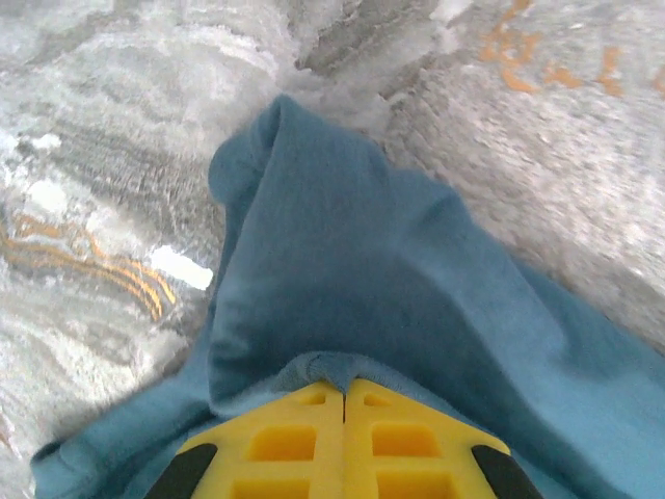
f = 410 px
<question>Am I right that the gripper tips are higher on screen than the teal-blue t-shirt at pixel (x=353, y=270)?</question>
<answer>no</answer>
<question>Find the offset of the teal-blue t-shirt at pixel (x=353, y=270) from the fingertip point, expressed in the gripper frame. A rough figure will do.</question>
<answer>0 cm to the right, 2 cm up and 3 cm forward</answer>
